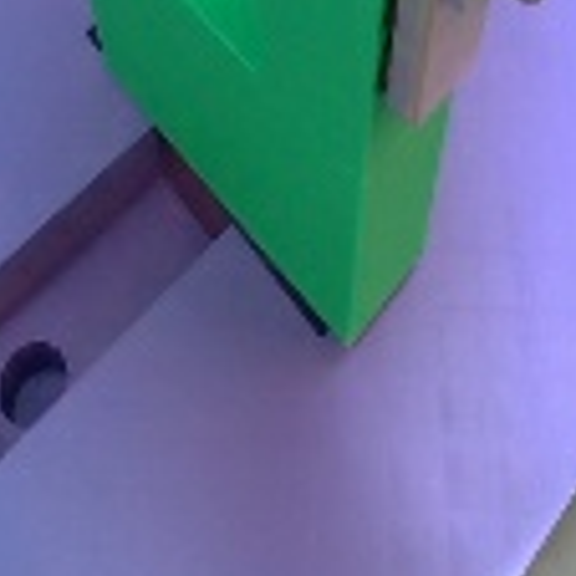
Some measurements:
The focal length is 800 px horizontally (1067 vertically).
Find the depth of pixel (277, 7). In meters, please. About 0.146 m.
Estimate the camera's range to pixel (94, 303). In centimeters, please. About 23.2 cm.
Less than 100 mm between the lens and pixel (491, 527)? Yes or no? No.
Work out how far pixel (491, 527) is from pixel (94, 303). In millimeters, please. About 117 mm.
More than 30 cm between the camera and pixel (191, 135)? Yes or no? No.
